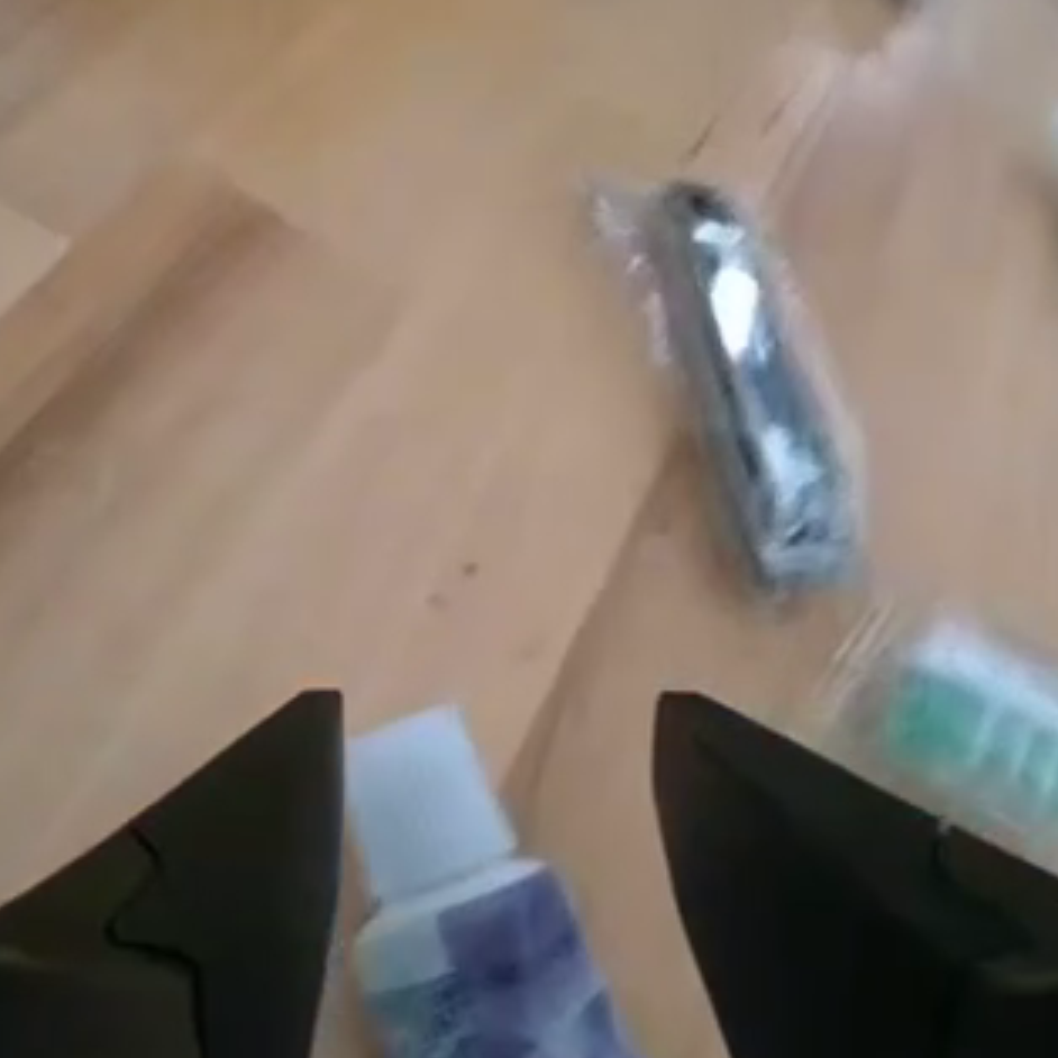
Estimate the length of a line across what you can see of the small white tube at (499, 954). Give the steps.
Actual size ≈ 2.5 cm
Edge pixels: (371, 1013), (577, 919)
Size in the image = √((577 − 371)² + (1013 − 919)²) = 226 px
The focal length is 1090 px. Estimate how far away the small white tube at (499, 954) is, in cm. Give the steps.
Distance = focal length × actual size ÷ size in the image = 1090 × 2.5 ÷ 226 = 12.1 cm
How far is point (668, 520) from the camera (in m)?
0.169
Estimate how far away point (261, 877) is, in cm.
7.3
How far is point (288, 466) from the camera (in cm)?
15.6
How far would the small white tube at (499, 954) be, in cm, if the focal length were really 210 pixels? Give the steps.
Distance = focal length × actual size ÷ size in the image = 210 × 2.5 ÷ 226 = 2.3 cm
